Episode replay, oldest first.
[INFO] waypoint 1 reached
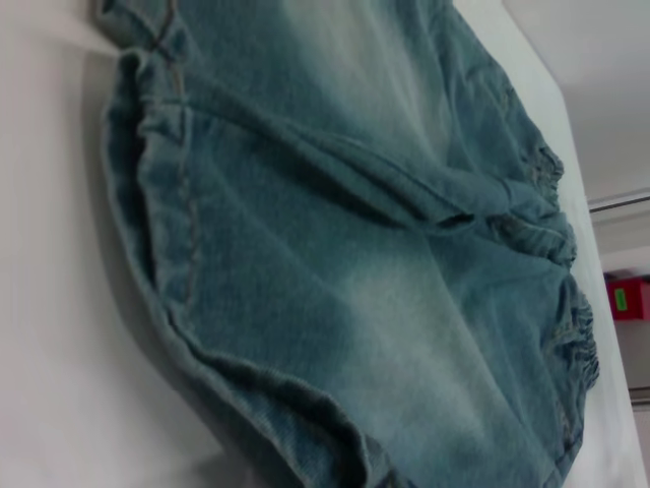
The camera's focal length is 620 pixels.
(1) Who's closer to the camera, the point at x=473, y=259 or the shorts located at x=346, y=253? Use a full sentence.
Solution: Between the point at x=473, y=259 and the shorts located at x=346, y=253, the one more in the foreground is the shorts located at x=346, y=253.
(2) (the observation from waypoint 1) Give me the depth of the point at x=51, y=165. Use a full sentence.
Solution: The distance between the lens and the point at x=51, y=165 is 6.0 inches.
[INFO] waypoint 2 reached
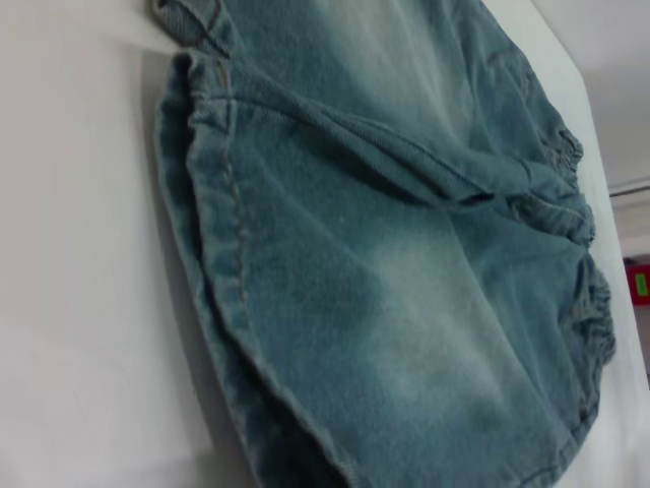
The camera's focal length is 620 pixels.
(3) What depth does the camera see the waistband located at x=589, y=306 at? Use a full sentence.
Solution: From where the picture was taken, the waistband located at x=589, y=306 is about 20.3 inches away.
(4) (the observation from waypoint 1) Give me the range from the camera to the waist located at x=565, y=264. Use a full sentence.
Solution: The waist located at x=565, y=264 appears at a camera distance of 20.4 inches.
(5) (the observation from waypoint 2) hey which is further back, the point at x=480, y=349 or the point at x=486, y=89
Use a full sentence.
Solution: Between the point at x=480, y=349 and the point at x=486, y=89, the more distant from the lens is the point at x=486, y=89.
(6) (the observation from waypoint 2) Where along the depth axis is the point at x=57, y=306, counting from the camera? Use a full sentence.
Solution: The z-distance from the camera to the point at x=57, y=306 is 5.8 inches.
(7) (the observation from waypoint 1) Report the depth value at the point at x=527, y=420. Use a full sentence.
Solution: The camera sees the point at x=527, y=420 at a depth of 15.2 inches.
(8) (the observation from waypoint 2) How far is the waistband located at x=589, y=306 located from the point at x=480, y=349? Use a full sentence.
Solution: The direct distance between the waistband located at x=589, y=306 and the point at x=480, y=349 works out to 9.5 inches.
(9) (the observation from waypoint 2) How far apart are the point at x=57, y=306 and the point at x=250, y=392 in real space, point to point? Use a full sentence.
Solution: The vector from the point at x=57, y=306 to the point at x=250, y=392 has a length of 2.5 inches.
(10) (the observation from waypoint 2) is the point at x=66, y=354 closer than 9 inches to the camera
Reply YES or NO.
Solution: YES
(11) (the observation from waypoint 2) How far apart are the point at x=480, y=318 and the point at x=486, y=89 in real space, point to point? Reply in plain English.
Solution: Straight-line distance, the point at x=480, y=318 to the point at x=486, y=89: 7.5 inches.
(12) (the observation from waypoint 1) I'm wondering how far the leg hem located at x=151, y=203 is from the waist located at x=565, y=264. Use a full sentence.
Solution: As the crow flies, the waist located at x=565, y=264 to the leg hem located at x=151, y=203 is 17.3 inches.
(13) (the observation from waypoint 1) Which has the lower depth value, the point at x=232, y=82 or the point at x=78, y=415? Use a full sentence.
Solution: Between the point at x=232, y=82 and the point at x=78, y=415, the lens is nearest to the point at x=78, y=415.
